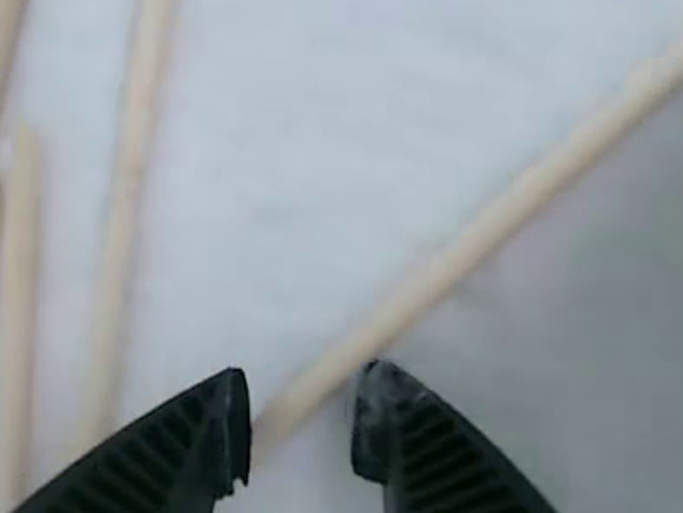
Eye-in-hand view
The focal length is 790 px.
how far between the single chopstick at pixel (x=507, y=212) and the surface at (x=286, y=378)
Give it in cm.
5.3 cm or so.
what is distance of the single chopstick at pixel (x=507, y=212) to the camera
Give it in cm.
Estimated at 14.1 cm.
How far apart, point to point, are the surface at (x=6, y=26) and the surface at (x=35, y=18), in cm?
It comes to 0.6 cm.
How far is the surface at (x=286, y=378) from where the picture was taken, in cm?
Roughly 15.7 cm from the viewpoint.
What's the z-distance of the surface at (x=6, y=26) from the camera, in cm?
That's 14.2 cm.
